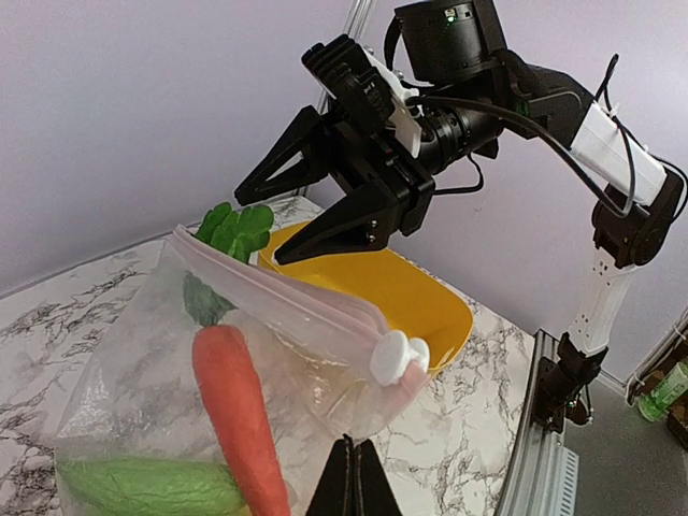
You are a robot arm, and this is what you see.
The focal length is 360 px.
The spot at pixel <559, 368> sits fifty-six centimetres from the camera.
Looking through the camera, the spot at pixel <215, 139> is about sixty-five centimetres away.
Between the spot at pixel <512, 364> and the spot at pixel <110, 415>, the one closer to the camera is the spot at pixel <110, 415>.
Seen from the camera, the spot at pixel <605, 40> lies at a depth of fifty centimetres.
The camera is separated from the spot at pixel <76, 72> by thirty-five centimetres.
